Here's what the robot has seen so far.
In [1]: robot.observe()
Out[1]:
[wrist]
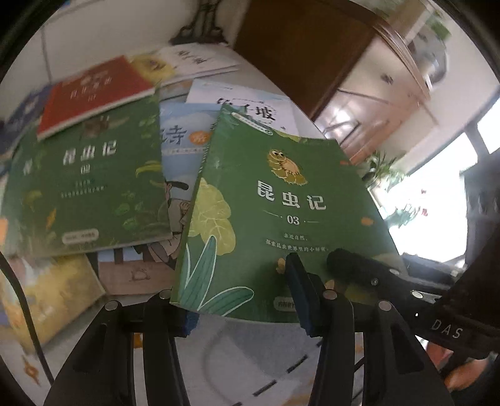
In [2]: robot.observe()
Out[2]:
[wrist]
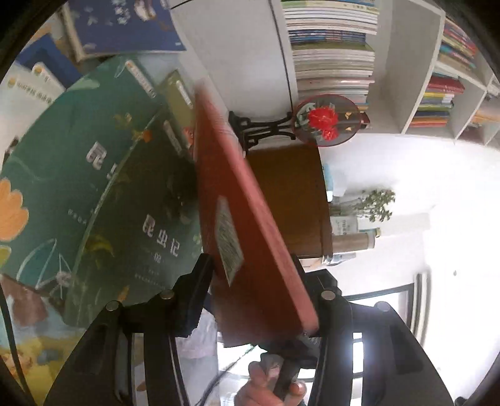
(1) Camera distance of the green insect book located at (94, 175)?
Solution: Approx. 0.102 m.
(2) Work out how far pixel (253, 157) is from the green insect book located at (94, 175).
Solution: Approx. 0.559 m.
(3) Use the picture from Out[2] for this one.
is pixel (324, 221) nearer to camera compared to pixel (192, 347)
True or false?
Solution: False.
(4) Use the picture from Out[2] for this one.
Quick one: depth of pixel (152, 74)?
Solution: Approx. 0.175 m.
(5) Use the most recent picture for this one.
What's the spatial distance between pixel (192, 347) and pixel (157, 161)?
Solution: Approx. 0.246 m.
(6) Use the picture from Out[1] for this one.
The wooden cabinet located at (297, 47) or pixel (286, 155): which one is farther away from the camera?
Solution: The wooden cabinet located at (297, 47).
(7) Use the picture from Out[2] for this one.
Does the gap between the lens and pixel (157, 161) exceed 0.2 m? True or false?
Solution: False.
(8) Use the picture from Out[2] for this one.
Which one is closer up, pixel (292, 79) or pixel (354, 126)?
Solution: Pixel (292, 79).
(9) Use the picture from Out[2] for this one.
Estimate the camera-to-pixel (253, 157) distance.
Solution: Approx. 0.627 m.
